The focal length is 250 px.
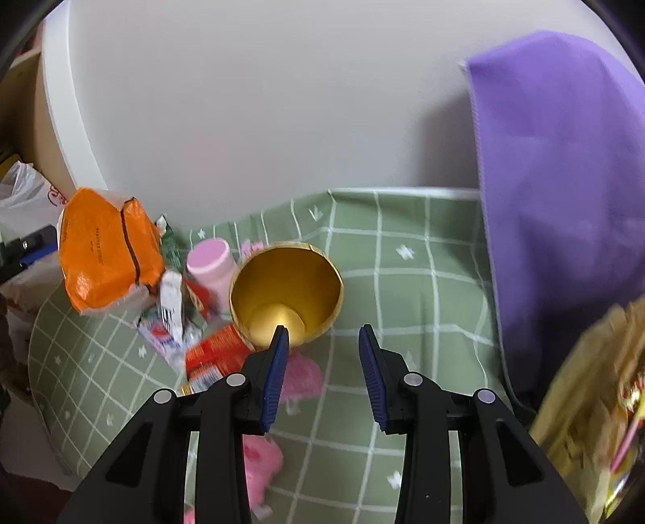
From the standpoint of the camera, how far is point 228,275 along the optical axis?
0.736 ft

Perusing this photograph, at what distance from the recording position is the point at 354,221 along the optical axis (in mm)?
222

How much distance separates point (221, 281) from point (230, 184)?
117 mm

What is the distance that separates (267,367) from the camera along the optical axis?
0.080m

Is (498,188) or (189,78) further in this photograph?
(189,78)

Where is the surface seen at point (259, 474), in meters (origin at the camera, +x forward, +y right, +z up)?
(0.119, -0.041, -0.132)

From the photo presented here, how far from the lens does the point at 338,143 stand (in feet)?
0.676

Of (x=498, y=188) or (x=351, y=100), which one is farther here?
(x=351, y=100)

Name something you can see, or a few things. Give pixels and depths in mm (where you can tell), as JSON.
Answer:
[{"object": "pink-capped bottle", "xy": [212, 262], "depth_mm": 211}, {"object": "purple cloth", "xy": [564, 202]}, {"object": "white plastic bag", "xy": [24, 194]}, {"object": "pink crumpled wrapper", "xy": [300, 379], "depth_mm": 187}]

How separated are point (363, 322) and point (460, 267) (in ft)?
0.295

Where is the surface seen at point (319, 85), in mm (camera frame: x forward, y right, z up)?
(169, -2, 158)

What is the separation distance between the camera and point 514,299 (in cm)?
15.1

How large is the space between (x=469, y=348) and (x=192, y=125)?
0.330 meters

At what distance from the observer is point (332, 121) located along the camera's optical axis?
0.630 feet

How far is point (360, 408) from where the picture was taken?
0.165 meters

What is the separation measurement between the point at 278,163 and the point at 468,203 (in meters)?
0.181

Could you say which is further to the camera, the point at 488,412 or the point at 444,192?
the point at 444,192

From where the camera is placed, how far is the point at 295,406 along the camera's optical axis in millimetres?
173
